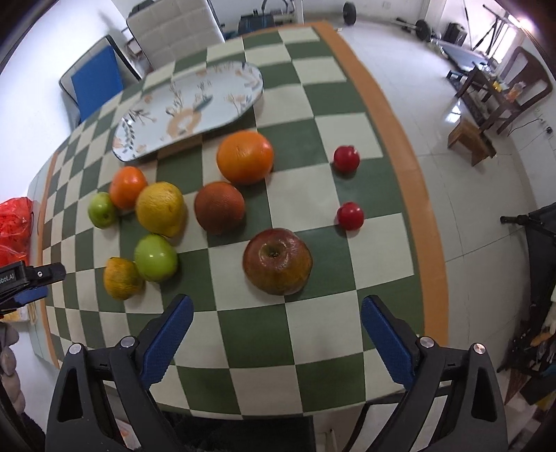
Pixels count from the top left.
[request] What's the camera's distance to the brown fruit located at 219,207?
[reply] 201 mm
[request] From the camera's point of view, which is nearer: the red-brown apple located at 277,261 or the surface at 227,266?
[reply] the red-brown apple located at 277,261
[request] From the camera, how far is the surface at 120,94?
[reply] 339 mm
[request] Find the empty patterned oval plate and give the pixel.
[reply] 187,107
